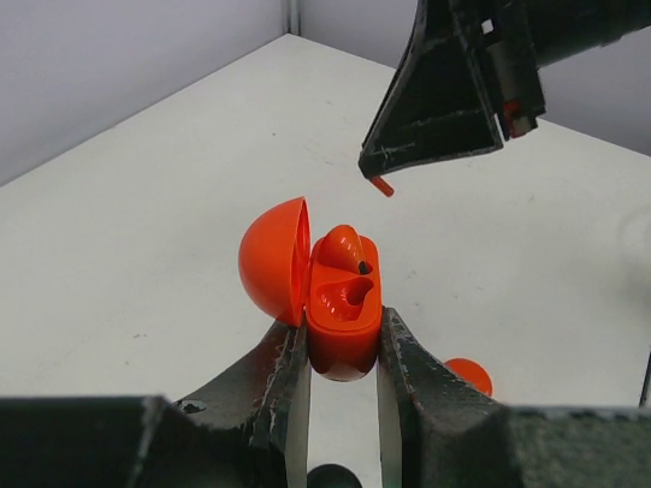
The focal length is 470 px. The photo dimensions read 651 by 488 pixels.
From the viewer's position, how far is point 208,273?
48.7 cm

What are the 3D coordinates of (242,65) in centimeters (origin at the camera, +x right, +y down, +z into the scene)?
(-13.8, -29.8, 80.3)

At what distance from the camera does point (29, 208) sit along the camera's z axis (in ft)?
1.794

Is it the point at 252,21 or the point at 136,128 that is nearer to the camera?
the point at 136,128

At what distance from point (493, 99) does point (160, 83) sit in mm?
631

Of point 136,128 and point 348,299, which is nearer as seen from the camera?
point 348,299

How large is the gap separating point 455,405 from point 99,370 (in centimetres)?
40.9

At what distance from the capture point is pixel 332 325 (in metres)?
0.120

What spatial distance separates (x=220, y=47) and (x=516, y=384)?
0.695 m

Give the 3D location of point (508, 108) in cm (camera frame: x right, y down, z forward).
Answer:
(8.8, -6.5, 22.5)

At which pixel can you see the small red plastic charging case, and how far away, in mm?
(343,317), 124 mm

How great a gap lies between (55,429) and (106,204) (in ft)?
1.887

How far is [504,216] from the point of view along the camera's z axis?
55.9 cm

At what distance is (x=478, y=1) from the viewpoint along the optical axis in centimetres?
20.3

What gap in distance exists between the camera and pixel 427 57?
0.735 feet

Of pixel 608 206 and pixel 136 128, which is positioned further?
pixel 136 128

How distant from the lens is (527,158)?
0.644m

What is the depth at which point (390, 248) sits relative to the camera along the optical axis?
51.7 cm
